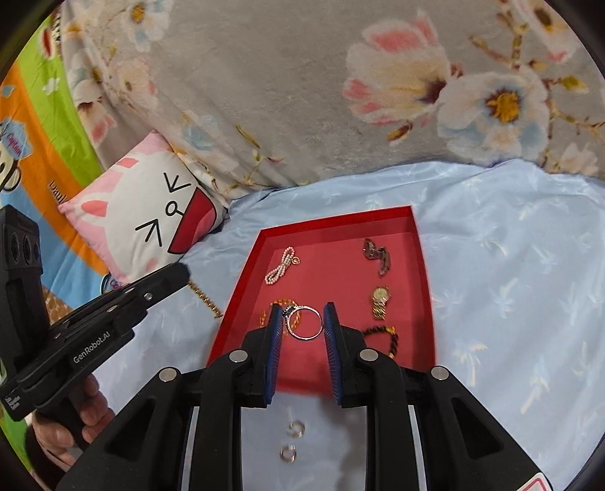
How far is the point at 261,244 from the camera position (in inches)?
15.06

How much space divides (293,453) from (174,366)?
0.787ft

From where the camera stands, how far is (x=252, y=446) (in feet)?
0.63

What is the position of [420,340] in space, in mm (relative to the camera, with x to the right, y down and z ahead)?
(126, 94, 219)

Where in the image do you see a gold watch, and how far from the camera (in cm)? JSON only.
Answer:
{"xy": [379, 300], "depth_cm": 25.9}

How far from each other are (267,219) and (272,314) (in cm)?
36.5

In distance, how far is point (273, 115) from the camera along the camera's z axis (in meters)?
0.37

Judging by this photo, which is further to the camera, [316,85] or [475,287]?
[316,85]

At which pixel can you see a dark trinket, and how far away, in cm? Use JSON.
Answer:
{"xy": [376, 254], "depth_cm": 31.3}

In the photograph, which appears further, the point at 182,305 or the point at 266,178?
the point at 266,178

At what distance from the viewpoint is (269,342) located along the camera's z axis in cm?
9.0

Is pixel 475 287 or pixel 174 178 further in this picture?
pixel 174 178

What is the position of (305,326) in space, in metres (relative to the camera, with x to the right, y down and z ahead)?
(0.002, 0.092, 0.288)

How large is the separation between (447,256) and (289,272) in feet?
0.78

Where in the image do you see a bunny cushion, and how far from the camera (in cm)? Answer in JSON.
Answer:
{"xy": [151, 222], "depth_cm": 46.4}

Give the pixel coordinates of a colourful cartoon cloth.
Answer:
(34, 132)

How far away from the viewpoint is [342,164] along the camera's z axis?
44.1 centimetres

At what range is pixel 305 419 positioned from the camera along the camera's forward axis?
0.666ft

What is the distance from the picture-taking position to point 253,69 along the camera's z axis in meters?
0.29

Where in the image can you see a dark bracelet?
(386, 336)

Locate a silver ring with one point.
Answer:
(304, 321)

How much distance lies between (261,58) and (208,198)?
408mm

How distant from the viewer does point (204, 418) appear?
4.8 centimetres
